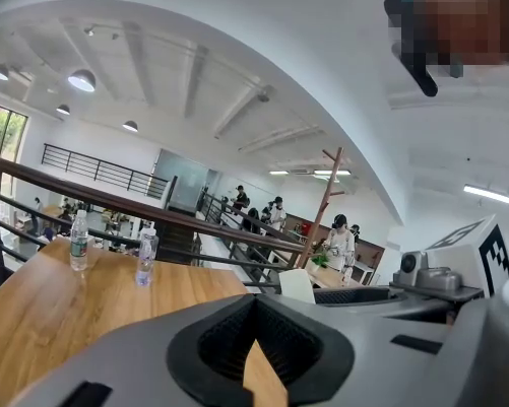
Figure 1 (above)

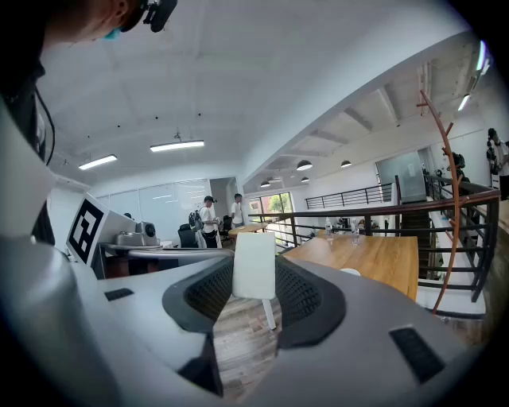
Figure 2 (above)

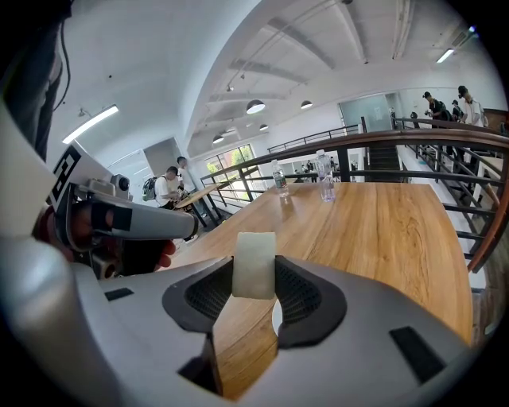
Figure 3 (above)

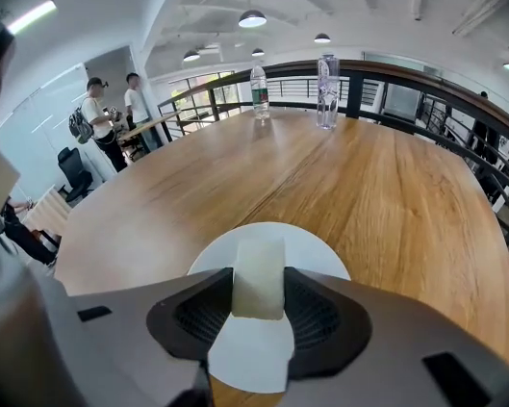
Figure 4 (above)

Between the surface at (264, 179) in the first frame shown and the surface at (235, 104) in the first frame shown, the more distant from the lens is the surface at (264, 179) in the first frame shown.
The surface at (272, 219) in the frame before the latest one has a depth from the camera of 1.8 ft.
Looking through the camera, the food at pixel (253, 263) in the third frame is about 0.3 ft away.
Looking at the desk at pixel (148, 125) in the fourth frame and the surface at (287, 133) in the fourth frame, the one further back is the desk at pixel (148, 125) in the fourth frame.
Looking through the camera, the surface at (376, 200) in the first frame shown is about 12.2 ft away.
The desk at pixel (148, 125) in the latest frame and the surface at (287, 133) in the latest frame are 5.8 ft apart.
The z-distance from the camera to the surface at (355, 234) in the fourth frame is 0.5 ft.
